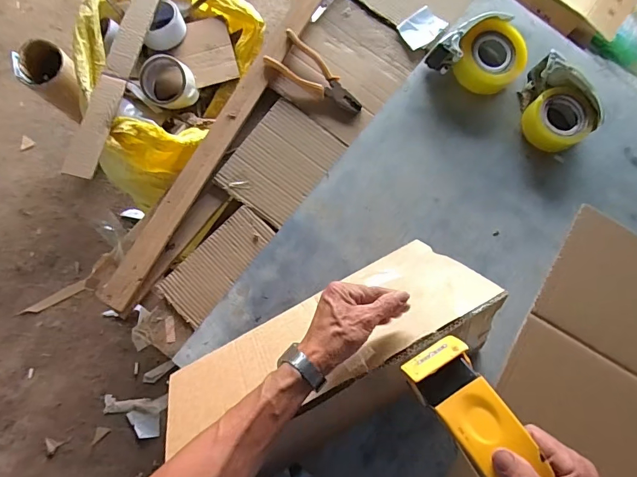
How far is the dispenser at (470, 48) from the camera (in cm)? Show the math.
Opposite edges: (432, 69), (512, 16)
Real size across the view: about 17.7 cm
Apparent size = sqrt((512 - 432)^2 + (69 - 16)^2) = 96 px
Focal length: about 410 px
Depth = focal length * real size / apparent size = 410 * 17.7 / 96 = 75.6 cm
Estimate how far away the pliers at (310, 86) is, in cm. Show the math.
Opposite edges: (264, 56), (359, 112)
Real size across the view: about 20.3 cm
Apparent size = sqrt((359 - 264)^2 + (112 - 56)^2) = 110 px
Depth = focal length * real size / apparent size = 410 * 20.3 / 110 = 75.7 cm
